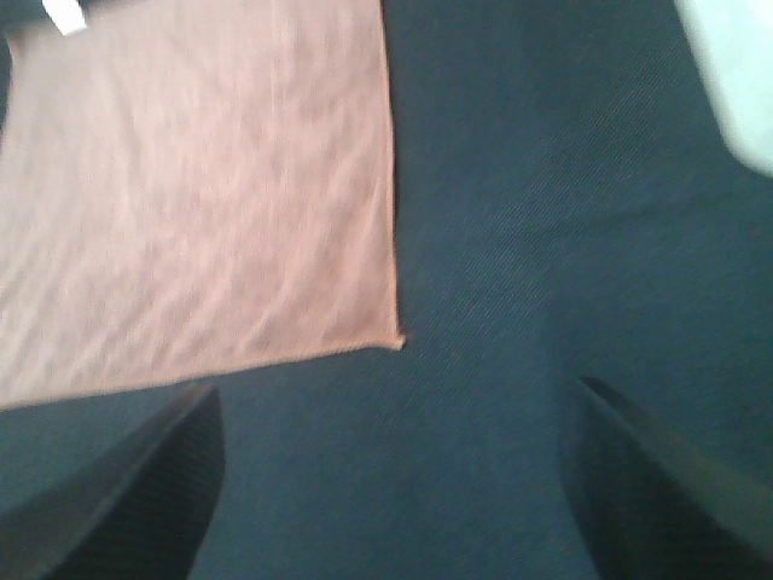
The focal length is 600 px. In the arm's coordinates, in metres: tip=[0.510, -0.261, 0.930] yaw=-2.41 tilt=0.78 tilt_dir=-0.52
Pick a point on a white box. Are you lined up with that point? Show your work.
White box: at (737, 62)
Going straight down, the gripper lands at: (493, 471)
Error right in the picture ~ 0.136 m
Error up in the picture ~ 0.192 m
Picture right, in the arm's axes = (cos(yaw), sin(yaw)) = (cos(-2.41), sin(-2.41)) = (-0.744, -0.668)
Picture up, in the arm's axes = (-sin(yaw), cos(yaw)) = (0.668, -0.744)
Move = error right * picture right + error up * picture up = 0.136 * (-0.744, -0.668) + 0.192 * (0.668, -0.744) = (0.027, -0.234) m
Target = tip + move = (0.510, -0.261) + (0.027, -0.234) = (0.537, -0.495) m
Length of the move = sqrt(0.027**2 + (-0.234)**2) = 0.236 m
Lined up (within 0.02 m)? 0.236 >= 0.02, so no
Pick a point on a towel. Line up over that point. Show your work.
Towel: at (195, 195)
Going straight down, the gripper lands at: (493, 471)
Error right in the picture ~ -0.184 m
Error up in the picture ~ 0.176 m
Picture right, in the arm's axes = (cos(yaw), sin(yaw)) = (cos(-2.41), sin(-2.41)) = (-0.744, -0.668)
Picture up, in the arm's axes = (-sin(yaw), cos(yaw)) = (0.668, -0.744)
Move = error right * picture right + error up * picture up = -0.184 * (-0.744, -0.668) + 0.176 * (0.668, -0.744) = (0.254, -0.008) m
Target = tip + move = (0.510, -0.261) + (0.254, -0.008) = (0.764, -0.269) m
Length of the move = sqrt(0.254**2 + (-0.008)**2) = 0.254 m
Lined up to begin with (within 0.02 m)? 0.254 >= 0.02, so no
